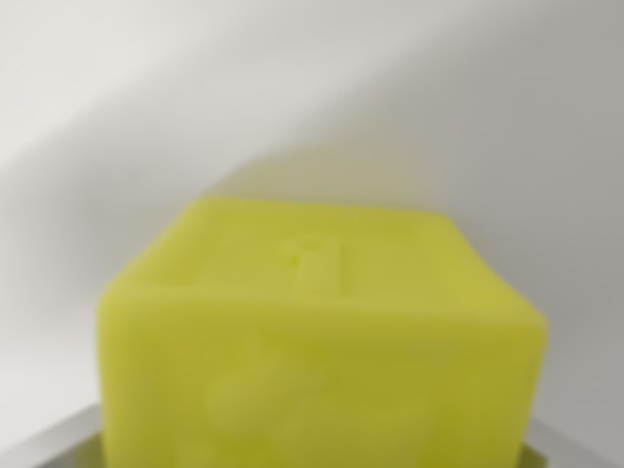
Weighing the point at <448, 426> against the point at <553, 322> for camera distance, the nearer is the point at <448, 426>.
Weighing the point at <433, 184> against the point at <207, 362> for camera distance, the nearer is the point at <207, 362>.
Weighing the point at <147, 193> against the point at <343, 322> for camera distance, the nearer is the point at <343, 322>.
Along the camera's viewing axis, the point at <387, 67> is 105 millimetres out.
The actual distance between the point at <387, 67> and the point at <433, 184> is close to 26 millimetres.
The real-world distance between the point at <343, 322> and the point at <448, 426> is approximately 21 millimetres.
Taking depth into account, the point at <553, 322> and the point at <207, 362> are 87 millimetres apart.
